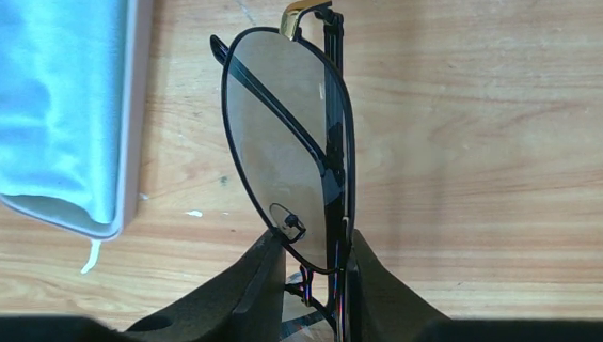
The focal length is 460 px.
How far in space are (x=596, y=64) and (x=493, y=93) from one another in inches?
1.38

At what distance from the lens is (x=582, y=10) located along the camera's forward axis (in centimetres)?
14.7

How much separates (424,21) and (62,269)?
0.754 feet

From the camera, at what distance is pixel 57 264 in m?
0.26

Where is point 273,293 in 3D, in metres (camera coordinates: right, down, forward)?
(-0.006, 0.026, 0.099)

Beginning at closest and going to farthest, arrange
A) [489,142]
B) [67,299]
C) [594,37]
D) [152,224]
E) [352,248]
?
[352,248] → [594,37] → [489,142] → [152,224] → [67,299]

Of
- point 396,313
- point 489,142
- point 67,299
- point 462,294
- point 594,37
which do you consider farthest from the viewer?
point 67,299

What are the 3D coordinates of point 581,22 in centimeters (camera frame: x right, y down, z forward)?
(9.5, -5.0, 14.9)

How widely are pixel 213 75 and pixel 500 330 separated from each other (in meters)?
0.17

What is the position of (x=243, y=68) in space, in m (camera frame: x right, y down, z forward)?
(-0.015, -0.028, 0.127)

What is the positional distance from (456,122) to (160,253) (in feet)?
0.52

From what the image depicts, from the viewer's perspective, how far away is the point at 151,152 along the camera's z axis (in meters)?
0.21

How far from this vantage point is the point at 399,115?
17.8cm

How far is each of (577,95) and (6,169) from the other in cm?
24.0

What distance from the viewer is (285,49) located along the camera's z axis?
12.2 cm

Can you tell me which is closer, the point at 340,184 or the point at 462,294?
the point at 340,184

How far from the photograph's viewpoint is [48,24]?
186mm

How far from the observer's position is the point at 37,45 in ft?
0.63

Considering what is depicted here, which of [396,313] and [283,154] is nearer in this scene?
[396,313]

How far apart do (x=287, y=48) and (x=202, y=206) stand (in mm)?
118

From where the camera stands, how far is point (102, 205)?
0.713 feet

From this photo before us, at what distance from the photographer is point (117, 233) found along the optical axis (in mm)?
221

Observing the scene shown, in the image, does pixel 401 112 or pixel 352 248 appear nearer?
pixel 352 248
